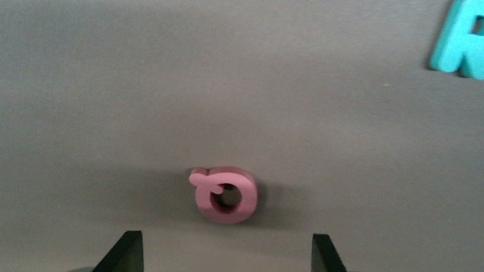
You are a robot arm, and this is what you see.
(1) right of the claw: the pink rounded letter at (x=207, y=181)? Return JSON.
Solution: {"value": false}
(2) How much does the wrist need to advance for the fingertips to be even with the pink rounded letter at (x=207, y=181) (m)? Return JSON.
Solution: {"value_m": 0.016}
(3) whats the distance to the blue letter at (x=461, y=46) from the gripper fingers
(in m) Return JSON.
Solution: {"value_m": 0.145}
